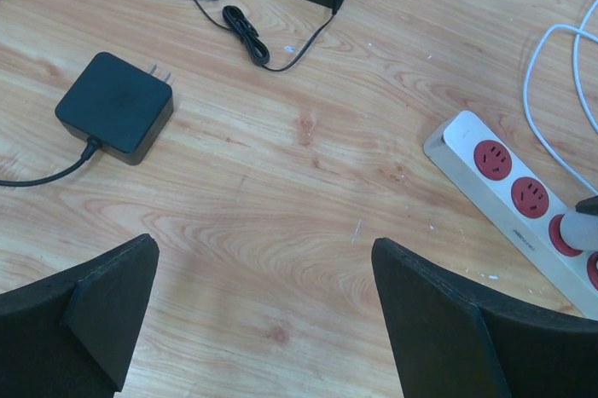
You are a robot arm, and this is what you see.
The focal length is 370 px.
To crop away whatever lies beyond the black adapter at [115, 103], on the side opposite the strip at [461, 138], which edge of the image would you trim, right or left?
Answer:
Left
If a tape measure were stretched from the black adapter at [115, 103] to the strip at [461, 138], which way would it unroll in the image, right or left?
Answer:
Right
